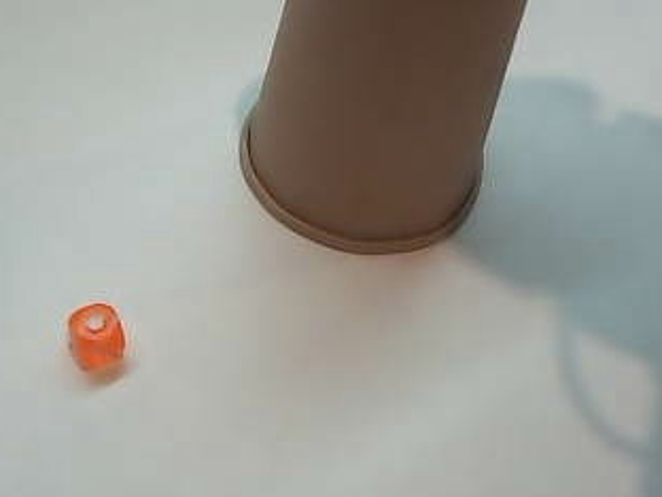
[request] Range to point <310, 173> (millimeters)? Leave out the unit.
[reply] 259
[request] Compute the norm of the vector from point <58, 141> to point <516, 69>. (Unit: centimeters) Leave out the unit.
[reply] 15.3
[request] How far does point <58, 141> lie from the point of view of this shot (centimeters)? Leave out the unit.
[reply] 27.9
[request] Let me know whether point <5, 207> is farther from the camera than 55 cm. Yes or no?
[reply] No.
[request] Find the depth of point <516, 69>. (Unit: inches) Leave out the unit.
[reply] 13.0
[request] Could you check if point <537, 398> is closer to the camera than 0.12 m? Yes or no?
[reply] No.
